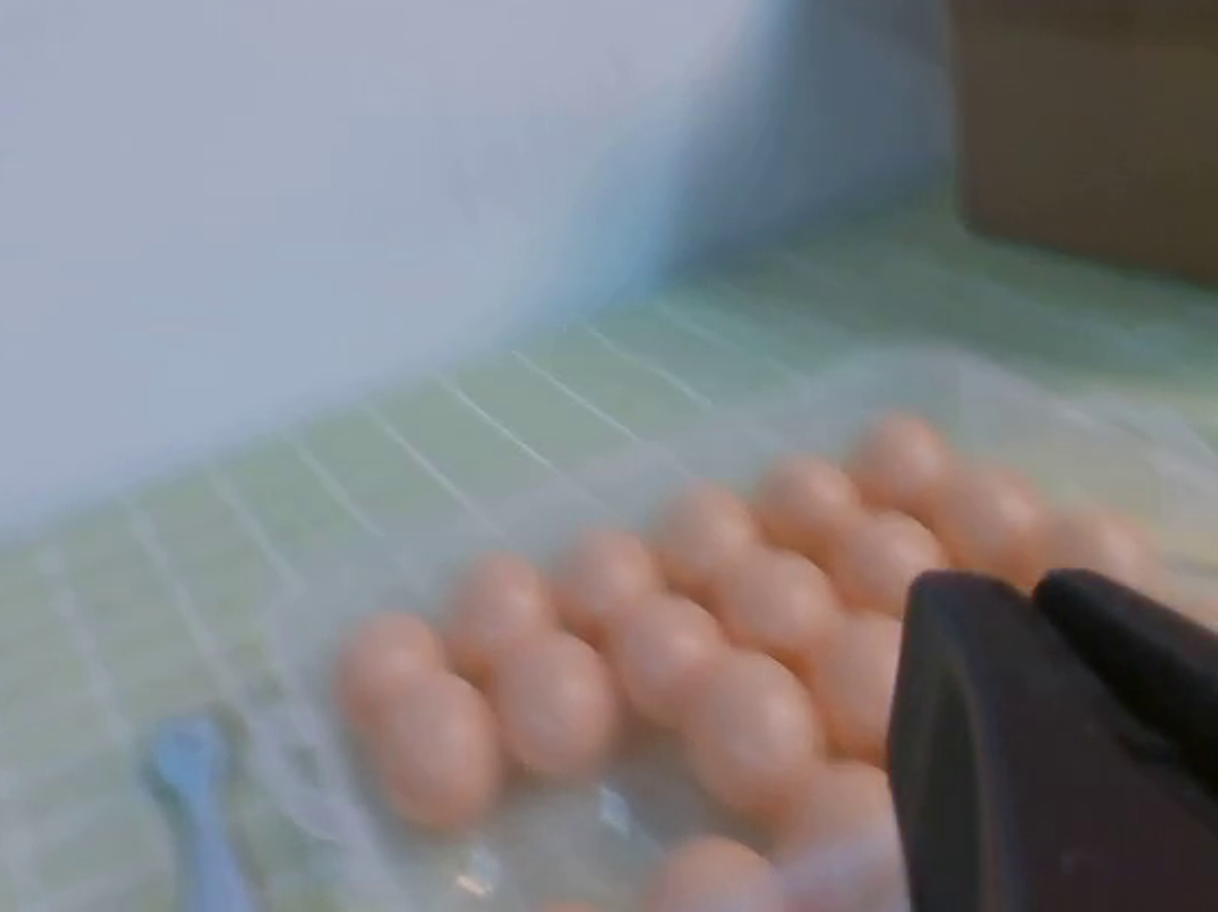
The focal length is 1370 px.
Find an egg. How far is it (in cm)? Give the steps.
Position in the image: (435, 741)
Endpoints: (407, 692), (472, 821)
Span in the image = √((472 − 407)² + (821 − 692)²) = 144 px
Physical span ≈ 4.8 cm
Depth = focal length × physical span / span in the image = 1370 × 4.8 / 144 = 45.7 cm
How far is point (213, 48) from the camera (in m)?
0.70
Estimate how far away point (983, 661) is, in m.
0.10
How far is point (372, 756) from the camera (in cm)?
48.8
